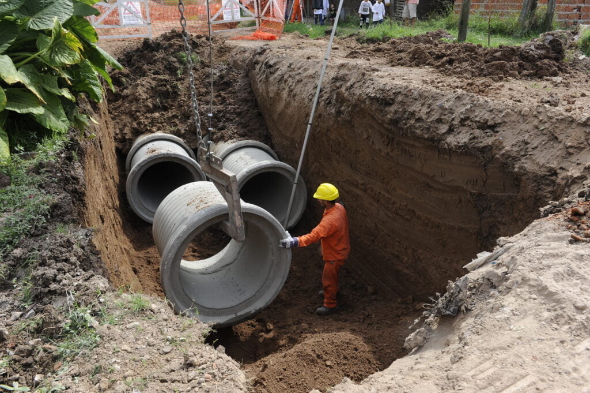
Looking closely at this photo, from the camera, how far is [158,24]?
1484 centimetres

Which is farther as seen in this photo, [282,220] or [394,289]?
[282,220]

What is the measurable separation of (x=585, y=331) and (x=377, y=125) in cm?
415

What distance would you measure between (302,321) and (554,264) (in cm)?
356

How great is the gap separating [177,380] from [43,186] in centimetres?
285

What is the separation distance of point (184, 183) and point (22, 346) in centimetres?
629

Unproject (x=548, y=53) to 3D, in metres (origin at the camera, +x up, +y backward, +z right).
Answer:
(2.16, -7.04, 3.83)

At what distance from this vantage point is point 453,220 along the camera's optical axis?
540 centimetres

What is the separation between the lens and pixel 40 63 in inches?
240

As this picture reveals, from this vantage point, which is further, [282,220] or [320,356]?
[282,220]

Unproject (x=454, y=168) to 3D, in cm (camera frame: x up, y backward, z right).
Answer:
(32, -533, 183)

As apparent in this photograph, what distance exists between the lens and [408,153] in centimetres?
591

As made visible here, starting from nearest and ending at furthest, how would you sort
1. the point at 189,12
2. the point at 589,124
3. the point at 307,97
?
the point at 589,124 < the point at 307,97 < the point at 189,12

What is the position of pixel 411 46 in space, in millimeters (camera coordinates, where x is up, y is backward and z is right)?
(2817, -8750, 2183)

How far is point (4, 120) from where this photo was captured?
551 centimetres

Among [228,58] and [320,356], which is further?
[228,58]

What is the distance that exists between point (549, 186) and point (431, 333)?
2.06 m

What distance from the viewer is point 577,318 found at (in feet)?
8.95

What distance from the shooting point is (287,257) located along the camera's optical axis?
6008 millimetres

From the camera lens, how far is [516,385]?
8.16 ft

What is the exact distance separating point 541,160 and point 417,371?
8.95ft

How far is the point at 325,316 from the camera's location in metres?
6.25

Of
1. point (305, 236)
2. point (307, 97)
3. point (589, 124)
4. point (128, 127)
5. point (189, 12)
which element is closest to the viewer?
point (589, 124)
